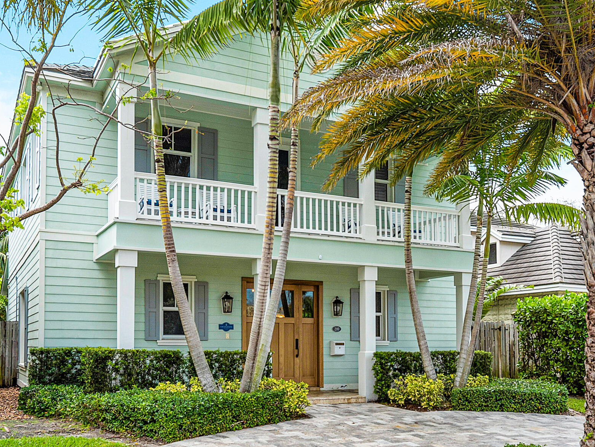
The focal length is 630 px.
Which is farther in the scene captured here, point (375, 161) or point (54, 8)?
point (375, 161)

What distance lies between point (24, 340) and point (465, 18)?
1143cm

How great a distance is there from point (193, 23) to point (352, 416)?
24.2 feet

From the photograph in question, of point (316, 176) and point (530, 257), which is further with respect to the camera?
point (530, 257)

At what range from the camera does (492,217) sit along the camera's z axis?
12835 mm

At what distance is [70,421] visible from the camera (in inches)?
376

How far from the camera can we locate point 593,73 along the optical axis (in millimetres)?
7059

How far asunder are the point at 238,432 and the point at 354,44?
566 centimetres

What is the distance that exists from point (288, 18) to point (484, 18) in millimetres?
3742

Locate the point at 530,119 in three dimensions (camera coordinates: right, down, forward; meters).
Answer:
(3.34, -1.51, 9.59)

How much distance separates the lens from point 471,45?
714 centimetres

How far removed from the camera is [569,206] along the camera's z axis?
13.6m

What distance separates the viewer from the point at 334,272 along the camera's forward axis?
14800mm

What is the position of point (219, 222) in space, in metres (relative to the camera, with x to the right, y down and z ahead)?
(-1.51, -0.02, 11.95)

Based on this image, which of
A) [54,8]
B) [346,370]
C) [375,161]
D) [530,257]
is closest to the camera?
[54,8]

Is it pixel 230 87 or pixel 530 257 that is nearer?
pixel 230 87

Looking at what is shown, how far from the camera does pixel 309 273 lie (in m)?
14.5

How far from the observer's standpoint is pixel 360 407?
12218 mm

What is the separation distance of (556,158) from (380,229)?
3.70 metres

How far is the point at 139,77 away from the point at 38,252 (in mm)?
4057

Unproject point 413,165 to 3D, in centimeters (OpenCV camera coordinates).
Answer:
(197, -99, 1114)

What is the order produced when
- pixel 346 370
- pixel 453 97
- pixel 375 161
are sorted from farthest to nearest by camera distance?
pixel 346 370
pixel 375 161
pixel 453 97

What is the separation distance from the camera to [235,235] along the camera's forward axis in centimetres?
1198
